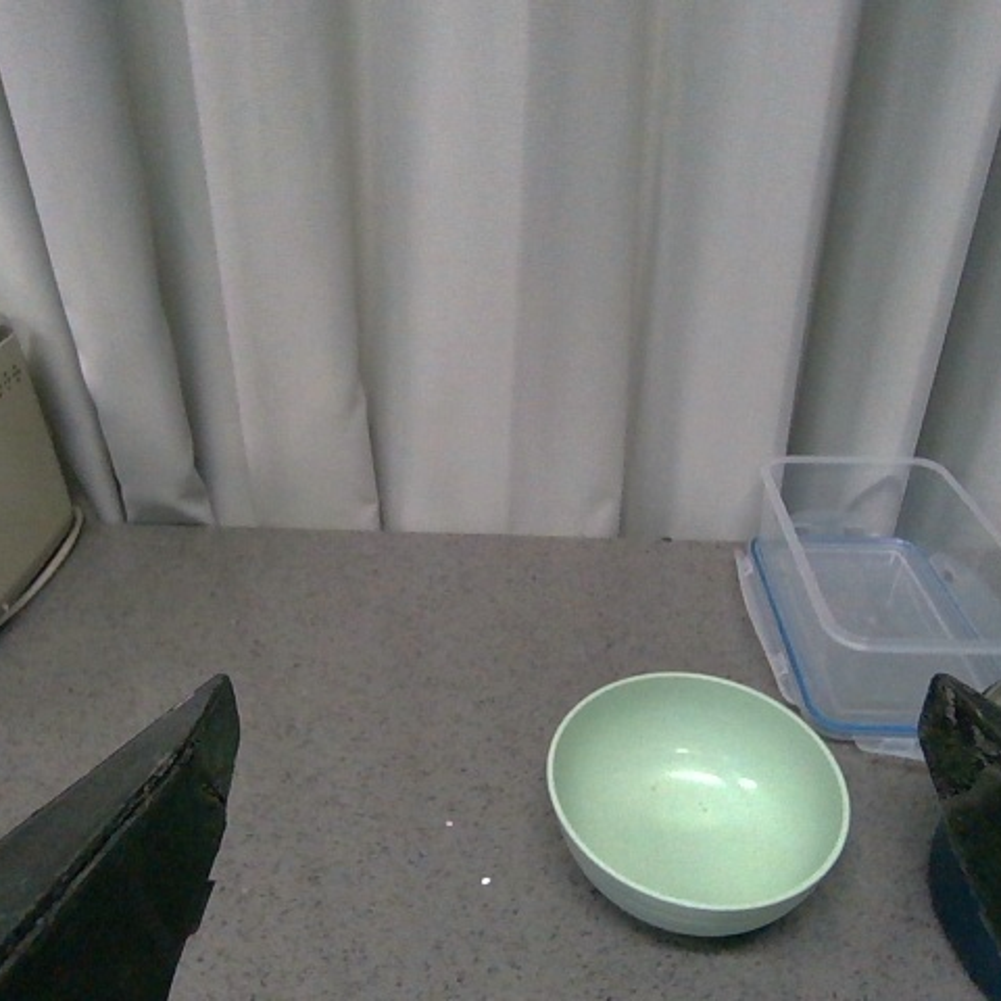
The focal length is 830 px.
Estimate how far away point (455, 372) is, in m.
0.600
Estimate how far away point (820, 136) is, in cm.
50.7
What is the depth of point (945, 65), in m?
0.489
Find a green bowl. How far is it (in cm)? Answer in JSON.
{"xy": [699, 803], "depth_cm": 42.6}
